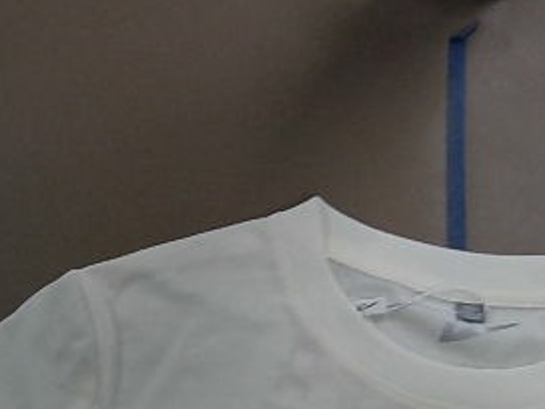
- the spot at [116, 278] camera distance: 18.6 in
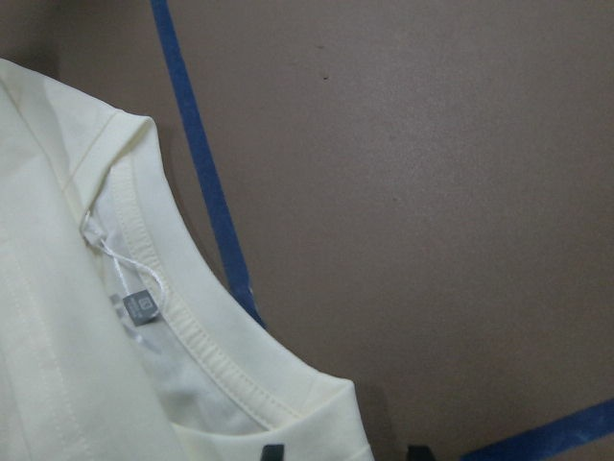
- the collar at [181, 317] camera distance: 7.7 in
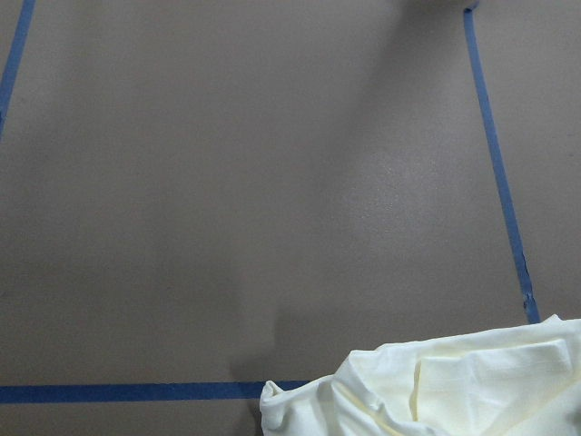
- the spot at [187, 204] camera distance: 12.2 in
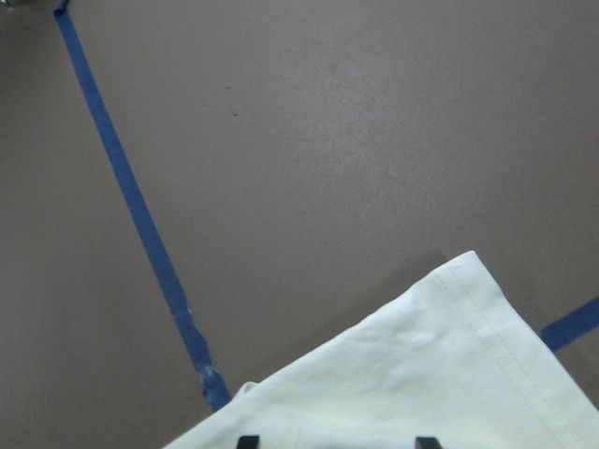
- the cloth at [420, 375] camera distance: 7.3 in
